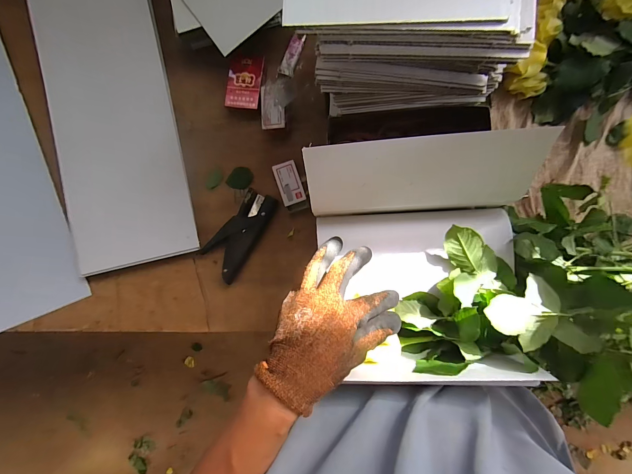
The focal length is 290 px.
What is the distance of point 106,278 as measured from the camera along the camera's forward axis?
1.701 ft

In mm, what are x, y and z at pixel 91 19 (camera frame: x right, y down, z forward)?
(-403, -391, 528)

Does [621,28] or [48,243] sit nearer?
[621,28]

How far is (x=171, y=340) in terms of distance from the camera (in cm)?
152.8

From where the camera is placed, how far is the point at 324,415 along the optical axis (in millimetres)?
302

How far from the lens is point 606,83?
405 mm

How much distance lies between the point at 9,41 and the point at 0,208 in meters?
0.318

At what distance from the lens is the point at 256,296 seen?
487 mm

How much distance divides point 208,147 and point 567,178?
56.1 centimetres

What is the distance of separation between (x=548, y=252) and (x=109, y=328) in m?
0.659

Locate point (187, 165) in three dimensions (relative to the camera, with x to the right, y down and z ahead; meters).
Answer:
(-0.222, -0.123, 0.506)

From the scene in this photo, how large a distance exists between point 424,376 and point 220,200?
396 mm

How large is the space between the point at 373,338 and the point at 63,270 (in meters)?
0.805

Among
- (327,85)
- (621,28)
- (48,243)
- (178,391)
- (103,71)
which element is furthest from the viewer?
(178,391)

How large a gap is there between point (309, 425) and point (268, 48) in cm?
52.8

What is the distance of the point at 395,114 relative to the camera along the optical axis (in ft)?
1.368

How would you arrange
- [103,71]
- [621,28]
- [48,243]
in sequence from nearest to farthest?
[621,28] → [103,71] → [48,243]

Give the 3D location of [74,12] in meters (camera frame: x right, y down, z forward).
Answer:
(-0.427, -0.398, 0.522)

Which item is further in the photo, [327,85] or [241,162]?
[241,162]

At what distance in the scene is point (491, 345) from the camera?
0.291m

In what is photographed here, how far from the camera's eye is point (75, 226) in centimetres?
49.5

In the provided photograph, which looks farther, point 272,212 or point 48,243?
point 48,243

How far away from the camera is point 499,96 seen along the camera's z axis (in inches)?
17.54
